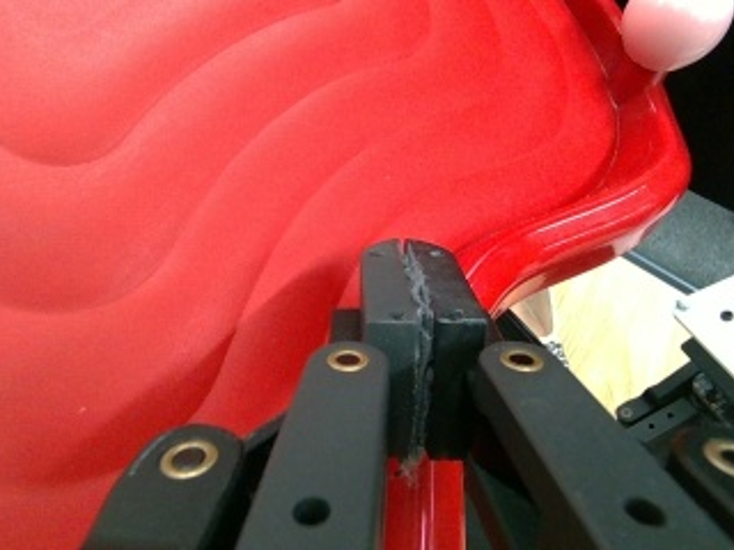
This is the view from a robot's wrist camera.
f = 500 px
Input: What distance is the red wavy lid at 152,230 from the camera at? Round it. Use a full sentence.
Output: The red wavy lid at 152,230 lies at roughly 14 centimetres from the camera.
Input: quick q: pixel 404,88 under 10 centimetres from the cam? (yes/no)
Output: no
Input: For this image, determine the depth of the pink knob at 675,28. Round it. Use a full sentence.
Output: Relative to the camera, the pink knob at 675,28 sits at a depth of 16 centimetres.
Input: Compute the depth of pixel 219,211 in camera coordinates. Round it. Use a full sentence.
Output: The camera is separated from pixel 219,211 by 15 centimetres.
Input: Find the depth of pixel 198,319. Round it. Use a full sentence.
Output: The z-distance from the camera to pixel 198,319 is 14 centimetres.
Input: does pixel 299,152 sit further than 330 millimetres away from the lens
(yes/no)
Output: no
